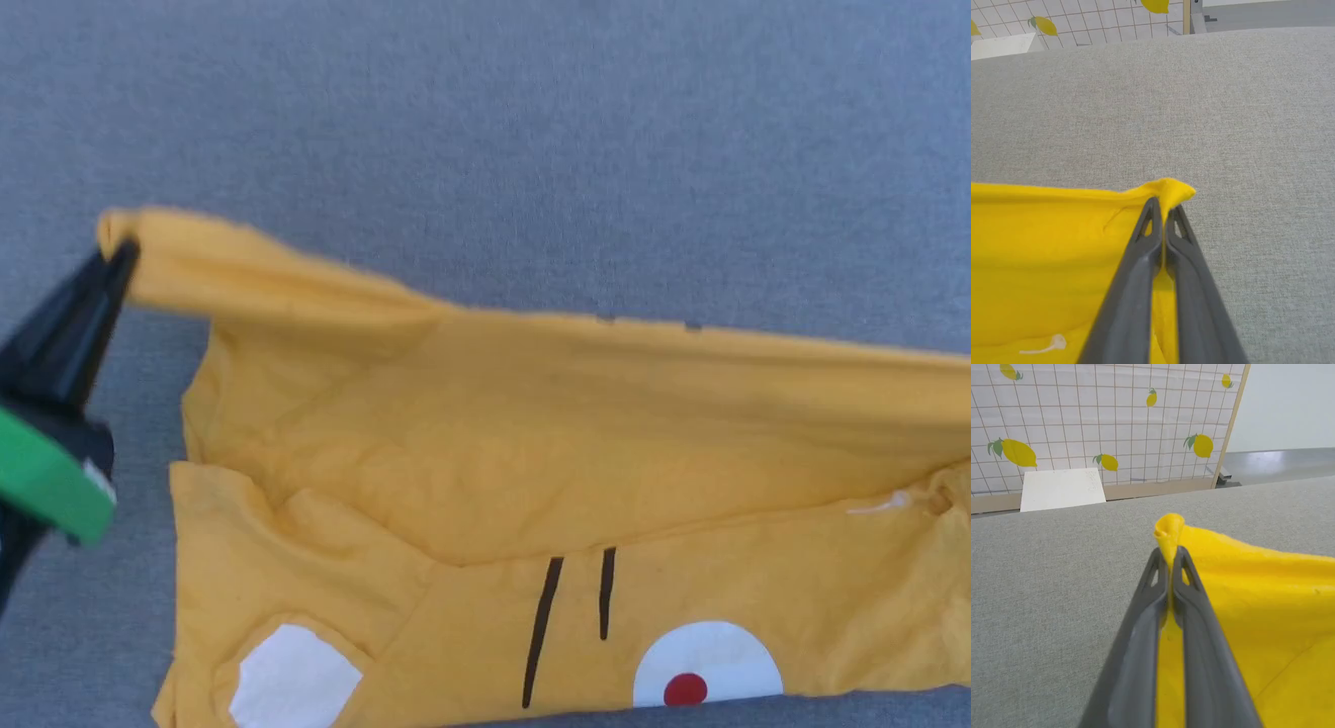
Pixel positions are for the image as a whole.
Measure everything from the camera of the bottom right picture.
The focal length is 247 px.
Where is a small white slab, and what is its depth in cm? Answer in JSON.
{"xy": [1062, 489], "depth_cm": 71.0}
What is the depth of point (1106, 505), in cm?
34.7
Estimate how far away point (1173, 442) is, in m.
0.829
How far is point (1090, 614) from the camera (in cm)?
21.9
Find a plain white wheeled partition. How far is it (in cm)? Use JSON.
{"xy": [1318, 405], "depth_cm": 112.9}
